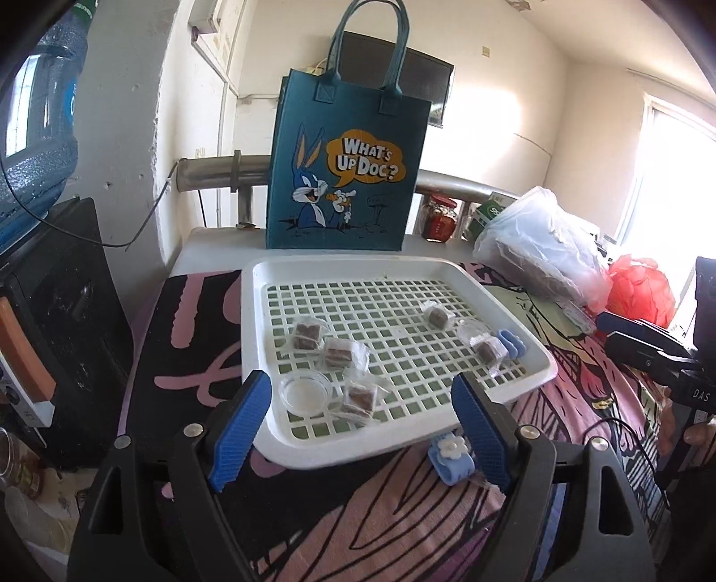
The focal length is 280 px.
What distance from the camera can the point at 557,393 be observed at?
0.26 metres

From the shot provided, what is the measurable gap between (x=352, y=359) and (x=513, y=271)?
0.42 m

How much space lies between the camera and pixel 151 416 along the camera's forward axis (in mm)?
161

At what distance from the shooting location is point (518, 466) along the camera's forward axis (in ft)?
0.19

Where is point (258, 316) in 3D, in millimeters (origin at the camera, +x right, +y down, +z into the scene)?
(-100, 16, 258)

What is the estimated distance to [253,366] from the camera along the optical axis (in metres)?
0.19

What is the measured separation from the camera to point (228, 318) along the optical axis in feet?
0.90

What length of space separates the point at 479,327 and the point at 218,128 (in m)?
0.97

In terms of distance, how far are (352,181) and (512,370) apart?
1.239 ft

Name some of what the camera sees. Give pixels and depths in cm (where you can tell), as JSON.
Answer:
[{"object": "white slotted tray", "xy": [528, 378], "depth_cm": 22.8}, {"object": "white flower", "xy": [452, 447], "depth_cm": 17.5}, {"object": "light blue clip", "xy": [511, 342], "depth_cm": 28.9}, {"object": "red bag", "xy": [640, 286]}, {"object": "blue cartoon tote bag", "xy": [349, 179], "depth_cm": 43.5}]

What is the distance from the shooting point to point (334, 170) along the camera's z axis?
1.375 feet

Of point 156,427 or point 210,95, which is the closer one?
point 156,427

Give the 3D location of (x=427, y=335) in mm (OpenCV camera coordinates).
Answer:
(75, 39, 301)

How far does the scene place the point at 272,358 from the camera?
23.4 cm

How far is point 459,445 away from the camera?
0.576 ft

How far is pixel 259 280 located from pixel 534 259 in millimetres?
500

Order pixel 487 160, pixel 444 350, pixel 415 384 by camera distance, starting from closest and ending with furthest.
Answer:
1. pixel 415 384
2. pixel 444 350
3. pixel 487 160

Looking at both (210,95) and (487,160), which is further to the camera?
(487,160)
